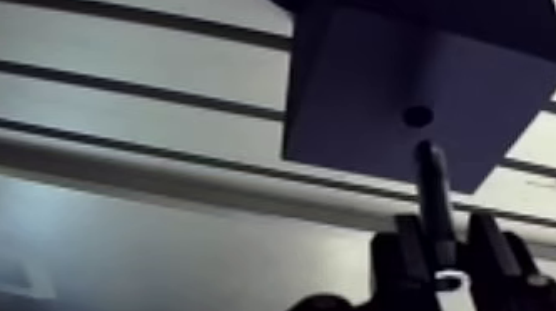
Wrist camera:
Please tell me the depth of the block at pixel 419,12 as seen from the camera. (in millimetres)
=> 173 mm
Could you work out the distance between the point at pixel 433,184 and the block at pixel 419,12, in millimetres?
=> 50 mm
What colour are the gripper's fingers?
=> Black
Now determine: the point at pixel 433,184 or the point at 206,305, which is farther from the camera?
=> The point at 206,305
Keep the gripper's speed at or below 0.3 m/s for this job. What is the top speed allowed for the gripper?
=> 0.3 m/s
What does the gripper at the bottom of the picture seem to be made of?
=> It looks like dark plastic or metal, but the picture is too blurry to be certain.
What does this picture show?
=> A gripper holds a dark, rod-like piece close to a round hole in a dark, flat-faced block, with a pale surface crossed by dark lines behind it.
